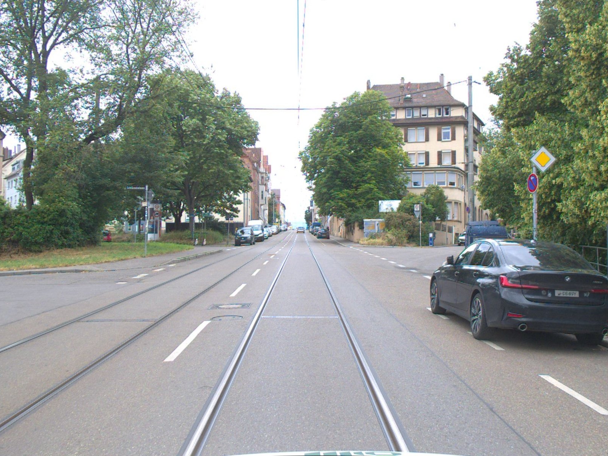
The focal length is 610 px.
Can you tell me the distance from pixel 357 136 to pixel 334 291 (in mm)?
59086

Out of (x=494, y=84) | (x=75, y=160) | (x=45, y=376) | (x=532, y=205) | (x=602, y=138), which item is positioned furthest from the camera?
(x=75, y=160)

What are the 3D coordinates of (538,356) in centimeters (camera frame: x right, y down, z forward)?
(298, 155, 773)

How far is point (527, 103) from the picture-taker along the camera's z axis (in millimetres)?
21876

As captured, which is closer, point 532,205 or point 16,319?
point 16,319

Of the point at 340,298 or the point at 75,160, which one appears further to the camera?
the point at 75,160

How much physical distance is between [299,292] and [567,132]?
9.28 meters

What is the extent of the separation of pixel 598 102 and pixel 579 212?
275 cm

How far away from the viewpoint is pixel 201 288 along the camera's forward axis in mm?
15624

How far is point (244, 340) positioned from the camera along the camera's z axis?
27.5ft

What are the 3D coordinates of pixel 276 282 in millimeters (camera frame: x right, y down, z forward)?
(-771, 1441, 17163)

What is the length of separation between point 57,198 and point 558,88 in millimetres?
22754

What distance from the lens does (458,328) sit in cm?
974

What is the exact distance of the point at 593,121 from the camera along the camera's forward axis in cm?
1554

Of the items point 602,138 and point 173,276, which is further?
point 173,276

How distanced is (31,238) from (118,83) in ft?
26.8

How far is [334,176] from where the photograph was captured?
233 feet

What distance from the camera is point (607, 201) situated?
12797 mm

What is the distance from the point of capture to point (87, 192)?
32.3m

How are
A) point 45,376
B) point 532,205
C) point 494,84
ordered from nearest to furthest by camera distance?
point 45,376 < point 532,205 < point 494,84

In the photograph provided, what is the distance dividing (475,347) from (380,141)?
66.3 meters

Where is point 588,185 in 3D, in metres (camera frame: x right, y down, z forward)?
(7.30, -1.05, 15.54)

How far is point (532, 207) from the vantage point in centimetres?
1832
